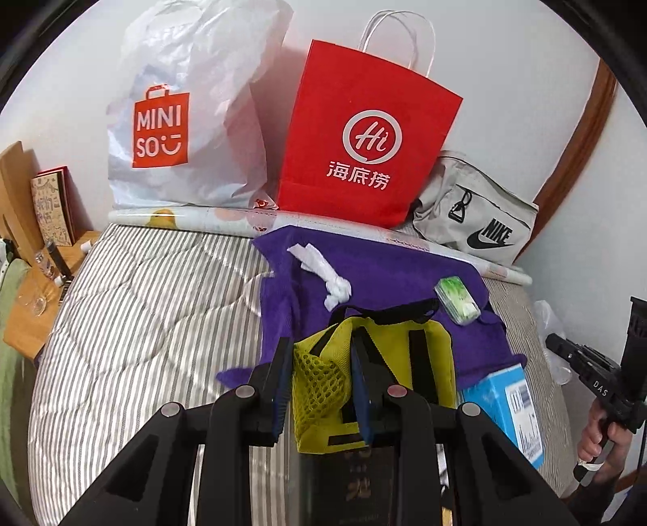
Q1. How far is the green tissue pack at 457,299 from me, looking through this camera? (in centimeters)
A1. 32.6 centimeters

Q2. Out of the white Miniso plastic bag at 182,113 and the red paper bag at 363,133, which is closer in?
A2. The white Miniso plastic bag

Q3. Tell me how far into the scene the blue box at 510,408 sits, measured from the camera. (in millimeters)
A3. 193 millimeters

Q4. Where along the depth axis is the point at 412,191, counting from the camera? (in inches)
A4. 14.6 inches

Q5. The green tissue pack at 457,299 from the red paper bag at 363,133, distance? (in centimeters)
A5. 27.2 centimeters

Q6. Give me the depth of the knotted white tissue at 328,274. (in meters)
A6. 0.295 meters

